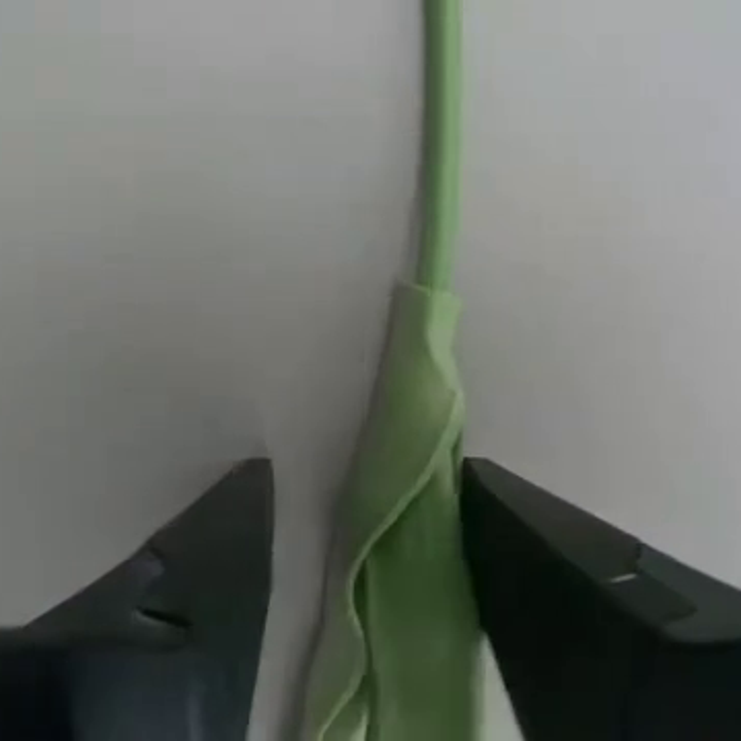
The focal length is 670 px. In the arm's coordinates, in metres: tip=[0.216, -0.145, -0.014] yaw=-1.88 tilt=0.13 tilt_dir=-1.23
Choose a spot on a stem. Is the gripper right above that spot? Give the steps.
Stem: at (398, 540)
Going straight down, the gripper lands at: (353, 460)
Offset right in the picture ≈ 0.007 m
Offset up in the picture ≈ -0.012 m
Picture right, in the arm's axes = (cos(yaw), sin(yaw)) = (cos(-1.88), sin(-1.88)) = (-0.304, -0.953)
Picture up, in the arm's axes = (-sin(yaw), cos(yaw)) = (0.953, -0.304)
Move = offset right × picture right + offset up × picture up = 0.007 × (-0.304, -0.953) + (-0.012) × (0.953, -0.304) = (-0.014, -0.003) m
Goal = tip + move = (0.216, -0.145) + (-0.014, -0.003) = (0.202, -0.148) m
Distance to move = √((-0.014)² + (-0.003)²) = 0.014 m
Lined up (within 0.02 m)? 0.014 < 0.02, so yes
